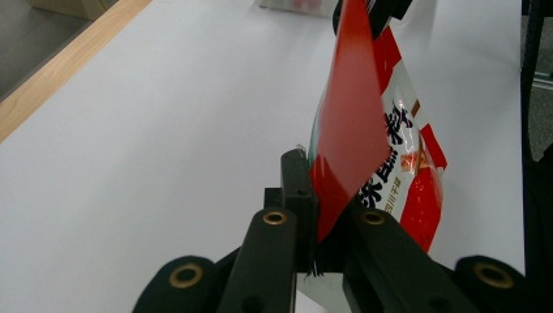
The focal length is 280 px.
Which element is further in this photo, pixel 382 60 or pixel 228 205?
pixel 228 205

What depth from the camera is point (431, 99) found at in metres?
0.289

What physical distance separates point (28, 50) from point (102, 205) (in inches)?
65.33

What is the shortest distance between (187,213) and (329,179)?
199 millimetres

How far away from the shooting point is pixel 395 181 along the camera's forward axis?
181 mm

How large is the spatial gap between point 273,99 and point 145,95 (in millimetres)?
150

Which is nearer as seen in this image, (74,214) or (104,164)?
(74,214)

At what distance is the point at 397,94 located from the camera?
185 millimetres

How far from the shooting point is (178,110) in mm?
311

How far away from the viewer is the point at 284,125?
11.35 inches

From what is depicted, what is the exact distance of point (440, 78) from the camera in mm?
303

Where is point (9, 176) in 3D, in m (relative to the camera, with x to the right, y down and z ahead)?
(-0.269, 0.020, 0.283)

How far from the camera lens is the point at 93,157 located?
0.944 ft

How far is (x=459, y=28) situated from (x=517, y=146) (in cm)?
17.1

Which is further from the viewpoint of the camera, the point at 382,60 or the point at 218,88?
the point at 218,88

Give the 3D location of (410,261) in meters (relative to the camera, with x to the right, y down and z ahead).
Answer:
(0.029, 0.022, 0.060)

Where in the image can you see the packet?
(372,142)

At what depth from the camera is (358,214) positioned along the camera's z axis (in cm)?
7.8
